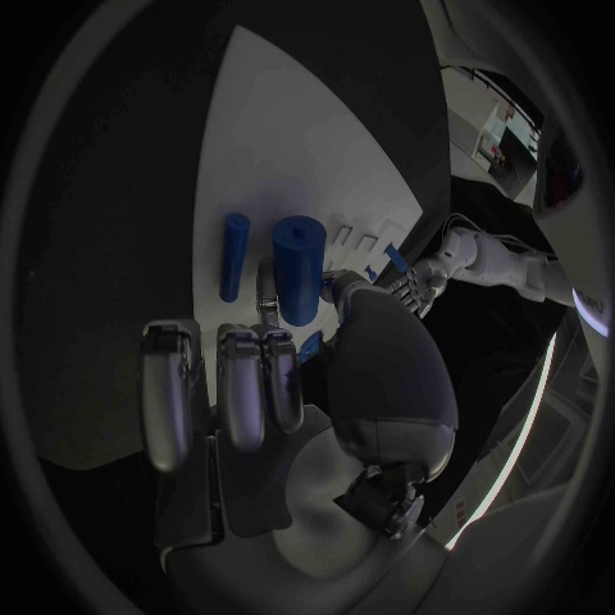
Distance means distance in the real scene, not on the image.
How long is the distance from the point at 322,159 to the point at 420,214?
310 mm

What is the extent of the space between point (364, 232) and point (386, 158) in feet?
0.207

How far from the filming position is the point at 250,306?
0.514 feet

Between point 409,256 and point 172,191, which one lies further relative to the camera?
point 409,256

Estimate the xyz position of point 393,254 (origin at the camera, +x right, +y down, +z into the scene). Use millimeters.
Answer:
(148, -68, 252)

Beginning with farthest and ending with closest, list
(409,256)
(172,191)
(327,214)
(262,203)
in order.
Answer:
(409,256) → (327,214) → (262,203) → (172,191)

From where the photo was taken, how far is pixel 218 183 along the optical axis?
0.237 feet

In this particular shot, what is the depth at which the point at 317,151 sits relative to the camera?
0.299ft

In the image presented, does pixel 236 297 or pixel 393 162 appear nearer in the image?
pixel 236 297

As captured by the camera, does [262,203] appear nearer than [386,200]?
Yes

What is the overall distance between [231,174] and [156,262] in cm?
5.9

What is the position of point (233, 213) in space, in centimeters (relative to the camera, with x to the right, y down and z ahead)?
(-4.0, -4.3, 8.9)

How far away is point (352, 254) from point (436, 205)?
1.163 ft

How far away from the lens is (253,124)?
6.2 centimetres

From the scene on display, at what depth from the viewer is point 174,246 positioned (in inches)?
3.18

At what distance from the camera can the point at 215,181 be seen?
70mm

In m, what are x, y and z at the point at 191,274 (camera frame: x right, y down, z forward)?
(-0.073, -0.017, 0.099)

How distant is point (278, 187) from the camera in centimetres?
9.5

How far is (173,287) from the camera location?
0.318 feet

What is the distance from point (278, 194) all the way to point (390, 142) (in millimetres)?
114

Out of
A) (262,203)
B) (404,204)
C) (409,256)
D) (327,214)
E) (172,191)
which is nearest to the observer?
(172,191)

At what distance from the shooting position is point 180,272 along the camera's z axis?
0.307 feet
